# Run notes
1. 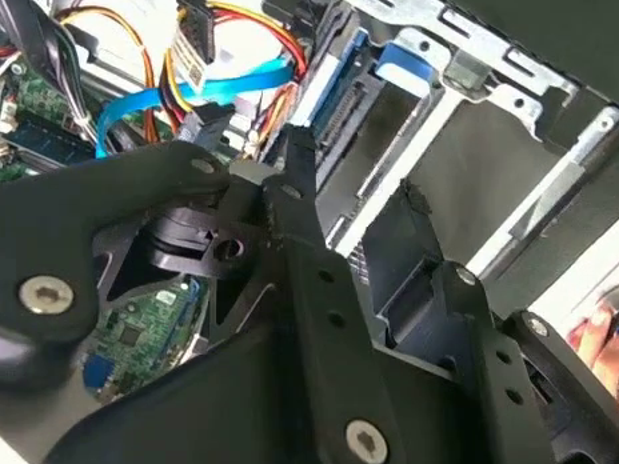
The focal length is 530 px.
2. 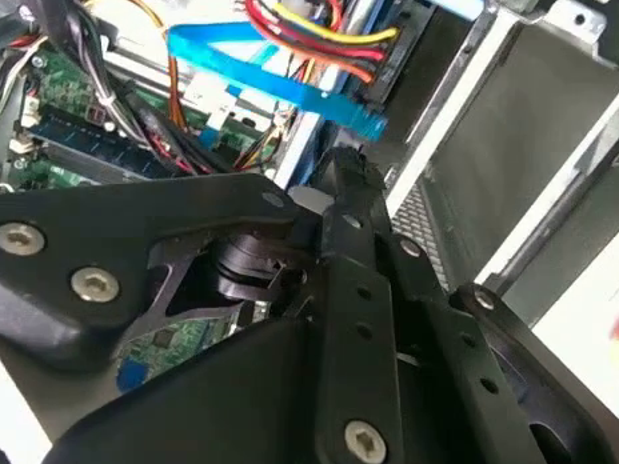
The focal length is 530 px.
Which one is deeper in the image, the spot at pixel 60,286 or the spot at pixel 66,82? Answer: the spot at pixel 66,82
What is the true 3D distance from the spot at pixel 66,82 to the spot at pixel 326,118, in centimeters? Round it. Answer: 21 centimetres
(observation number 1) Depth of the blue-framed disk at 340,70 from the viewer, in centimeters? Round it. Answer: 17 centimetres
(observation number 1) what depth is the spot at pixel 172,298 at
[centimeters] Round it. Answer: 40 centimetres
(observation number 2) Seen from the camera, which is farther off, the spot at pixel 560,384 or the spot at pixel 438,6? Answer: the spot at pixel 438,6
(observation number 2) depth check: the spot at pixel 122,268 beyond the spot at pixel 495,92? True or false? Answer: false
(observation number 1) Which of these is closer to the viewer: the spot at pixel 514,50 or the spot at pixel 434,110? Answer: the spot at pixel 514,50
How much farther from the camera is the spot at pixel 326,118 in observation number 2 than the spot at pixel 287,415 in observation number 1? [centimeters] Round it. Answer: 10 centimetres
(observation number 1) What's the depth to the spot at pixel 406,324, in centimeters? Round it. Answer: 12 centimetres
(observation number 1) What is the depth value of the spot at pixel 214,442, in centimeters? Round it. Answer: 6 centimetres
